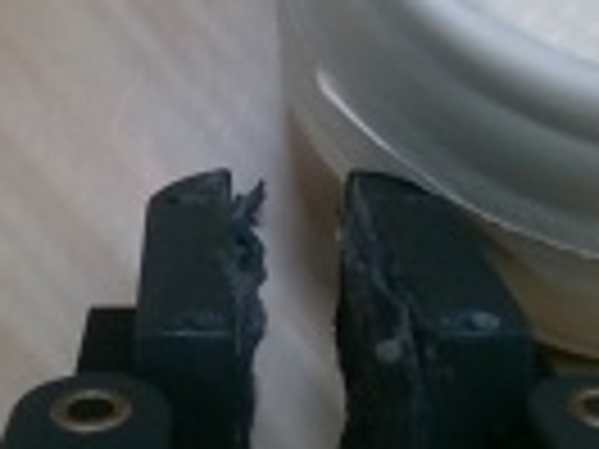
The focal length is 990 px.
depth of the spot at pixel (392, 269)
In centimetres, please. 8.4
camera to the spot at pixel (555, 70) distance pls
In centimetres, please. 7.6
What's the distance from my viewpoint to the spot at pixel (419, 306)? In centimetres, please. 7.8
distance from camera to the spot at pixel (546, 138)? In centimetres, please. 8.0
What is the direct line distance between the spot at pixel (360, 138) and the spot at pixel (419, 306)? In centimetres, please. 2.3
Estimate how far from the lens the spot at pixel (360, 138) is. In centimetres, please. 9.5
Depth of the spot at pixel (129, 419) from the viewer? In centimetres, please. 6.4
